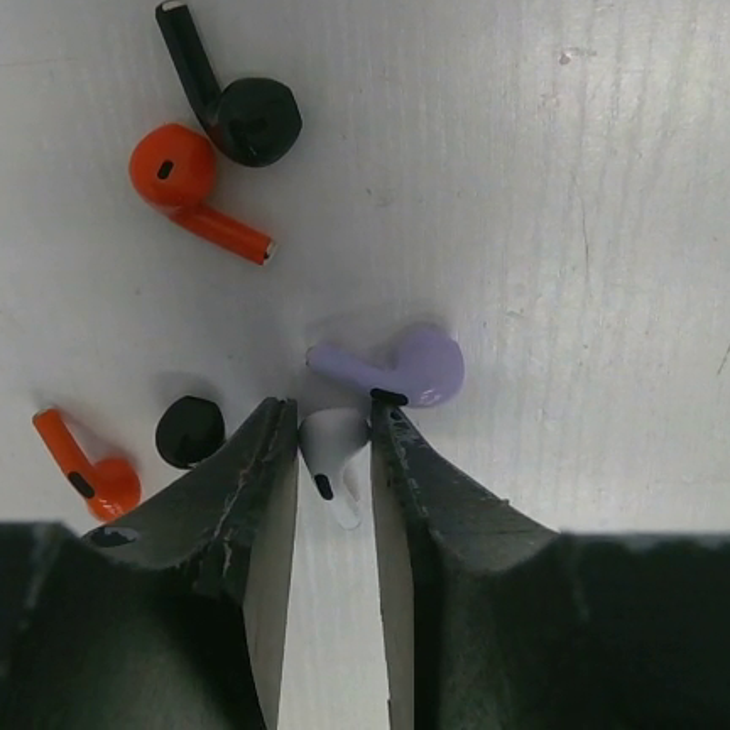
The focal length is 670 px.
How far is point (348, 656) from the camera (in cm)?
18.6
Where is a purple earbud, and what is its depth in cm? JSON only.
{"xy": [426, 375], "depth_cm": 13.6}
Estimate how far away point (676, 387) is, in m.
0.14
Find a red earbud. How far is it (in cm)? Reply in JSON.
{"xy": [171, 168], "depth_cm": 12.2}
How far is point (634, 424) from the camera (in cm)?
14.7
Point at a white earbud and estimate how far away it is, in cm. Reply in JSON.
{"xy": [333, 435], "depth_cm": 14.5}
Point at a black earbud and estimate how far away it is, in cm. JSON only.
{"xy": [250, 120], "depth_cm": 11.6}
